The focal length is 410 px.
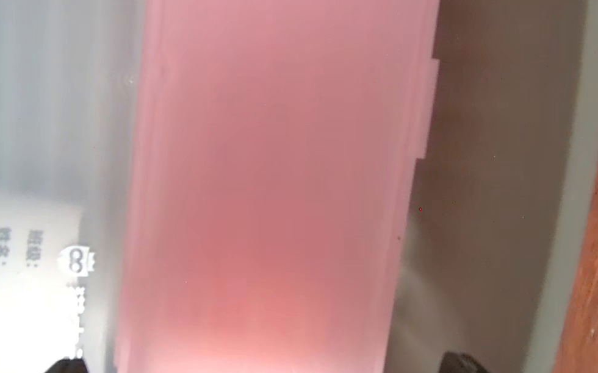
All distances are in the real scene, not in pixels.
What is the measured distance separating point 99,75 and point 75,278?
2.29 inches

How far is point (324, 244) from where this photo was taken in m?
0.111

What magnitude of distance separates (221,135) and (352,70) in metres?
0.037

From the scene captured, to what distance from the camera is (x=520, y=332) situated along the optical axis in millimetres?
112

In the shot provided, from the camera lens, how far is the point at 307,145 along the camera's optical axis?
0.106m

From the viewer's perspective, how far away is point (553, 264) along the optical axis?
0.347 ft

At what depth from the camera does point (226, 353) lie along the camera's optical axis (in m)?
0.115

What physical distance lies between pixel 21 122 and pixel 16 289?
4.7cm

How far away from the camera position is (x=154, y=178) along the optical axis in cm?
10.6

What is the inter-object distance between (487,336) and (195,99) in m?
0.099

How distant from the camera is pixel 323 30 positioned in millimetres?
101

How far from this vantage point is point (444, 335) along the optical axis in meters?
0.132

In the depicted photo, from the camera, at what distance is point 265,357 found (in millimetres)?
116

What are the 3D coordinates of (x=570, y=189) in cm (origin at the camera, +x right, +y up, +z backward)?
(6.4, 0.0, -10.3)

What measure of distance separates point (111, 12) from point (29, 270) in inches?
3.04

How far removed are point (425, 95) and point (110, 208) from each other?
95 millimetres

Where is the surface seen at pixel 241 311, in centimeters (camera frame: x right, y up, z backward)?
(-1.6, -3.1, -11.3)

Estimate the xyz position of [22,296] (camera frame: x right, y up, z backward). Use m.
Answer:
(-0.085, -0.031, -0.123)
